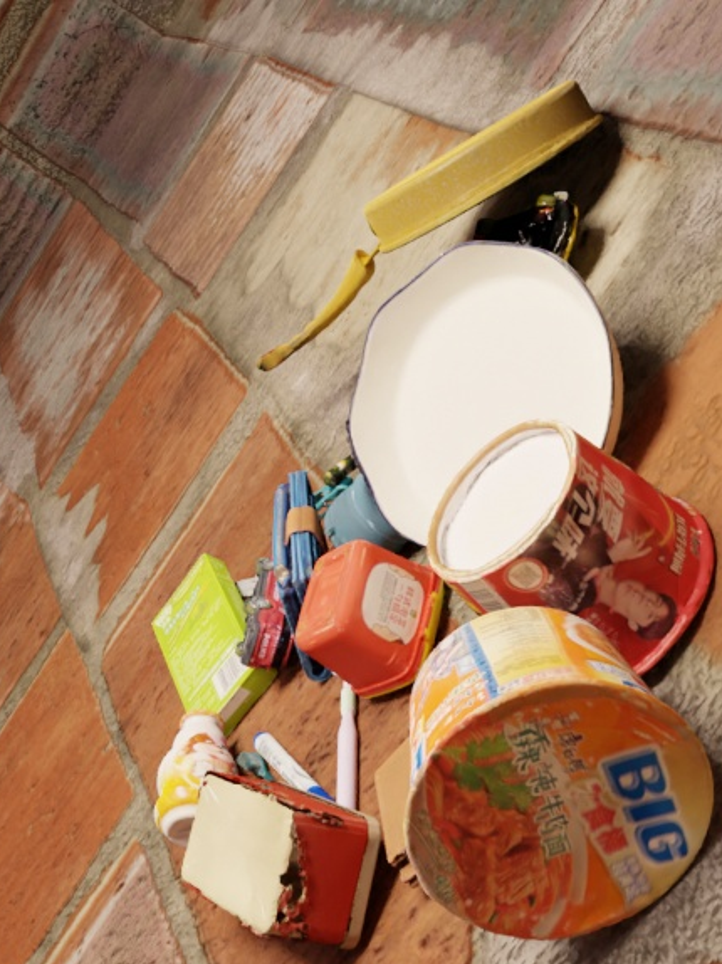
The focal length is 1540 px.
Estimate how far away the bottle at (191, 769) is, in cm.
117.5
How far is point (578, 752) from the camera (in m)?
0.729
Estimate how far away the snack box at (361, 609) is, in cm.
105.8
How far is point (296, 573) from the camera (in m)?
1.143
